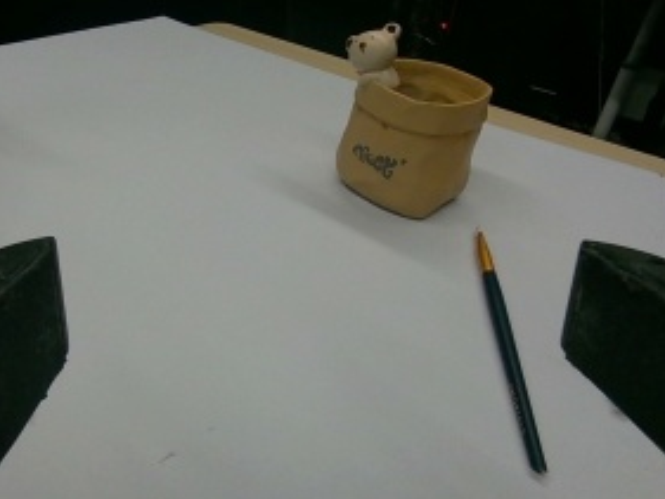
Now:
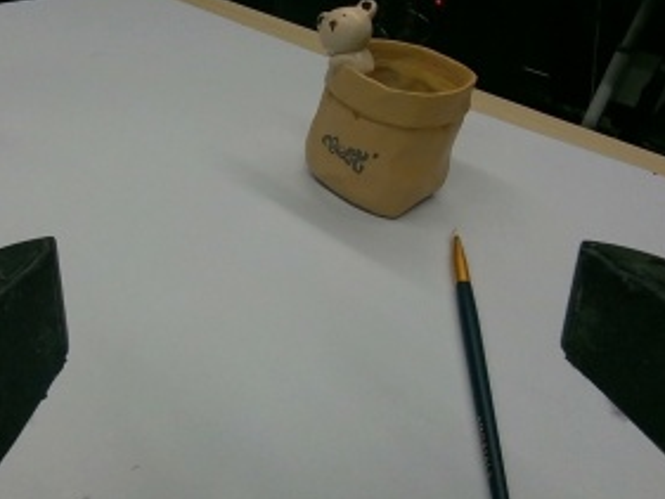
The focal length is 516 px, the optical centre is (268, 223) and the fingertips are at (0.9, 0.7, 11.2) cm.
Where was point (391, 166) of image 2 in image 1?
[418, 171]
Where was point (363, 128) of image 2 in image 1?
[391, 137]
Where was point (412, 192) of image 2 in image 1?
[438, 195]
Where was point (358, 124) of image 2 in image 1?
[387, 133]
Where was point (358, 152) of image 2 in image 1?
[387, 159]
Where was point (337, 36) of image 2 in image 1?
[366, 56]
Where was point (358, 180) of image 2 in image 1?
[387, 185]
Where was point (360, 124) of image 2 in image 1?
[389, 133]
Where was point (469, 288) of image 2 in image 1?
[495, 277]
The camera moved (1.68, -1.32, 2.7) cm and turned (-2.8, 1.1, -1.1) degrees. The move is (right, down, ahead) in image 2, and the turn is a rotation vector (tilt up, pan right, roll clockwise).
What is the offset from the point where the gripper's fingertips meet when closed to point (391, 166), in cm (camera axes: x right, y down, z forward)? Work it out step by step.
Same point in image 1: (418, 171)
Lens distortion: small
Corrected for the turn = (418, 171) rotated by (2.8, -1.1, 1.1) degrees = (409, 149)
Shift in x = 409 - 391 = 18 px
Pixels from centre = 409 - 268 = 141 px
Depth = (focal length * move right - pixels from centre * move ahead) / shift = (516 * 1.68 - 141 * 2.7) / 18 = (866.88 - 380.7) / 18 = 486.18 / 18 = 27.0 cm
Right of the camera = (x - centre x) * depth / focal length = (391 - 268) * 27.0 / 516 = 6.4 cm
Down from the camera = (y - centre y) * depth / focal length = (166 - 223) * 27.0 / 516 = -3.0 cm
Offset = (right, down, depth) - fingertips = (6.4, -3.0, 27.0) - (0.9, 0.7, 11.2) = (5.5, -3.7, 15.8) cm
Is that point where the fingertips would close? no
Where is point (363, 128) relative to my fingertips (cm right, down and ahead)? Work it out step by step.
Same point in image 1: (391, 137)
Lens distortion: small
Corrected for the turn = (391, 137) rotated by (2.8, -1.1, 1.1) degrees = (384, 114)
Shift in x = 384 - 363 = 21 px
Pixels from centre = 384 - 268 = 116 px
Depth = (focal length * move right - pixels from centre * move ahead) / shift = (516 * 1.68 - 116 * 2.7) / 21 = (866.88 - 313.2) / 21 = 553.68 / 21 = 26.4 cm
Right of the camera = (x - centre x) * depth / focal length = (363 - 268) * 26.4 / 516 = 4.9 cm
Down from the camera = (y - centre y) * depth / focal length = (128 - 223) * 26.4 / 516 = -4.9 cm
Offset = (right, down, depth) - fingertips = (4.9, -4.9, 26.4) - (0.9, 0.7, 11.2) = (4.0, -5.6, 15.2) cm
Is that point where the fingertips would close? no
